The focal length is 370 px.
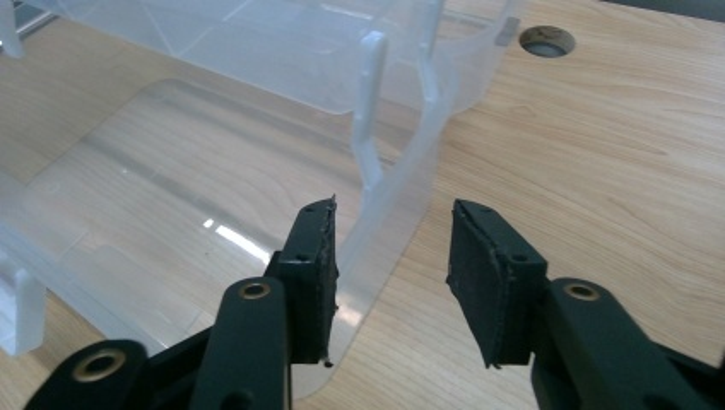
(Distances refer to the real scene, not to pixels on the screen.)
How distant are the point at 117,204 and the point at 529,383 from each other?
0.311 metres

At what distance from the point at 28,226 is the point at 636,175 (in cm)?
45.4

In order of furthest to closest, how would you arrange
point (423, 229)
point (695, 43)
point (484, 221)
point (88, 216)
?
point (695, 43) > point (88, 216) > point (423, 229) > point (484, 221)

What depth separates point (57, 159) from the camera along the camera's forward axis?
324mm

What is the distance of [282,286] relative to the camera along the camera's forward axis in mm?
72

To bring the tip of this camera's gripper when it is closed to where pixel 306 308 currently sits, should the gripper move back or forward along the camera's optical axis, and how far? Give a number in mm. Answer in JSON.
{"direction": "back", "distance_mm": 37}

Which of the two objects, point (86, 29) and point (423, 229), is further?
point (86, 29)

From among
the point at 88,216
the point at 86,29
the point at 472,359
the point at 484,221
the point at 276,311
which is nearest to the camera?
the point at 276,311

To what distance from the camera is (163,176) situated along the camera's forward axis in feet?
0.986

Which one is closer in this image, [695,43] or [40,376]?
[40,376]

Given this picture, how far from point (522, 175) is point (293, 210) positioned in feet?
0.549

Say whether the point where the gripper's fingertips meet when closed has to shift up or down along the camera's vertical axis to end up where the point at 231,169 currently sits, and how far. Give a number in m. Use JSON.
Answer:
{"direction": "up", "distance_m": 0.034}

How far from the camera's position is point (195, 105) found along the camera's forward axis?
346 mm

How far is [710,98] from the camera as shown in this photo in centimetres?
29.0

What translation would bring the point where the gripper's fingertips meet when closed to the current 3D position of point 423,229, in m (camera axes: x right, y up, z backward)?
(0.033, -0.010, -0.138)

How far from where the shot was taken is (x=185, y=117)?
0.338 metres

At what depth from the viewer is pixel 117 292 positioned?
0.247m

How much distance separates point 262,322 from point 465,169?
0.778 feet

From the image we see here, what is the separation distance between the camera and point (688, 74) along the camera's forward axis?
0.306 meters

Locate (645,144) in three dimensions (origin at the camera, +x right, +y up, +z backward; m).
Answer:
(0.209, 0.044, -0.271)

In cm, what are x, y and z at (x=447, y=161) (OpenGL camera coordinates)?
(6.4, 3.3, -28.1)

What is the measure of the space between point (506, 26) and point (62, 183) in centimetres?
42.7

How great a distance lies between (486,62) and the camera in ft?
1.098

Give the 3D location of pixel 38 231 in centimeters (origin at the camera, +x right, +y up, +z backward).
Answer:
(-24.8, -2.1, -28.3)

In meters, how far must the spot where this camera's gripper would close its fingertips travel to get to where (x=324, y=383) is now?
0.134

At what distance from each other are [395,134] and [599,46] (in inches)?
8.31

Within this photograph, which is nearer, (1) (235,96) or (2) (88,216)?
(2) (88,216)
